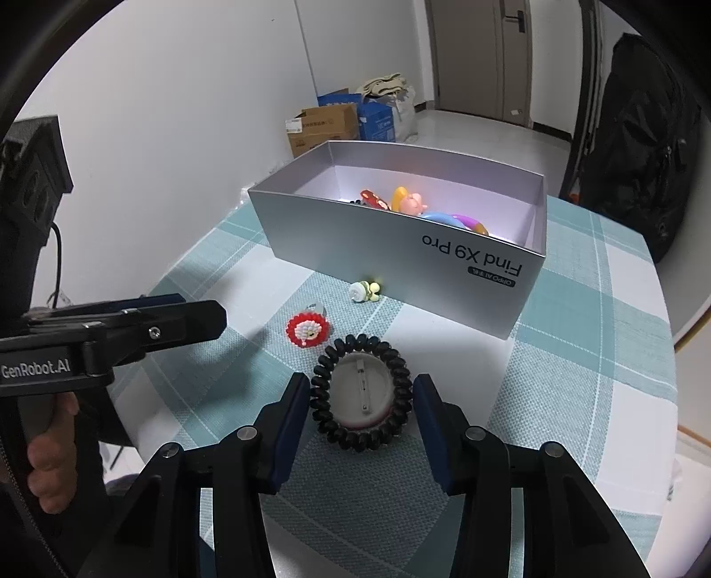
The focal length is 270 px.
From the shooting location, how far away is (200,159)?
2.431 feet

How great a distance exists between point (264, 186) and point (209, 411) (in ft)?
0.506

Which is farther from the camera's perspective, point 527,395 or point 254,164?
point 254,164

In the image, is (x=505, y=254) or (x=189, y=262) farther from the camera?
(x=189, y=262)

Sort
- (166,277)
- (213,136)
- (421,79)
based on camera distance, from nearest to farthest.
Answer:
(166,277) < (213,136) < (421,79)

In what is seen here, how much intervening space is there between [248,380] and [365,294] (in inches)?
3.41

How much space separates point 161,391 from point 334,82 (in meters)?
1.529

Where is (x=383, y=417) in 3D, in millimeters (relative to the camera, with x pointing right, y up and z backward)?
(10, -50, -120)

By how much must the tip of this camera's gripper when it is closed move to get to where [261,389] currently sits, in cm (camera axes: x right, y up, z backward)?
(-5.7, -0.9, -1.2)

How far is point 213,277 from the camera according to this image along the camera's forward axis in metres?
0.207

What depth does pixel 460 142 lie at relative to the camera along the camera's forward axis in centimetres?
135.3

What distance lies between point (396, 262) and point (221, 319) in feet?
0.306

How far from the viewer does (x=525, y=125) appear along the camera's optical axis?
5.188ft

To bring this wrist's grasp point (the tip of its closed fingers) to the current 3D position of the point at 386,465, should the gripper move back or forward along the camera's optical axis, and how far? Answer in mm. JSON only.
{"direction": "back", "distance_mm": 20}

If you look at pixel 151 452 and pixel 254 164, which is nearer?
pixel 151 452

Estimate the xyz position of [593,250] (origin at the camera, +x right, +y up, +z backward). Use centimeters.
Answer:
(20.2, 5.1, -17.2)

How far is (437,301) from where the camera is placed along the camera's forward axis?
0.149 metres

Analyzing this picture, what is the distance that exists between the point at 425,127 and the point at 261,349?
1.987 metres

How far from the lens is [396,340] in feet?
0.495

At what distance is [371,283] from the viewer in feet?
0.558

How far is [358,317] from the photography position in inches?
6.47

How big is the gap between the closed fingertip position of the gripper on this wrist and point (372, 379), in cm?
0.4

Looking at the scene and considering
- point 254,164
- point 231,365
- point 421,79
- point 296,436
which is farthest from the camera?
point 421,79

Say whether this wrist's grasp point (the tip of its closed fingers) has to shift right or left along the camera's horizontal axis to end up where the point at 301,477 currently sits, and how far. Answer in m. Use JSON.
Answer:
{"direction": "left", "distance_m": 0.030}

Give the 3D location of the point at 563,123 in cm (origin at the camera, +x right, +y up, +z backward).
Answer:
(160.3, 147.3, -135.2)

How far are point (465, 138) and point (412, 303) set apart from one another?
176.1 cm

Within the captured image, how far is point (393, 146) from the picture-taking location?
18.6cm
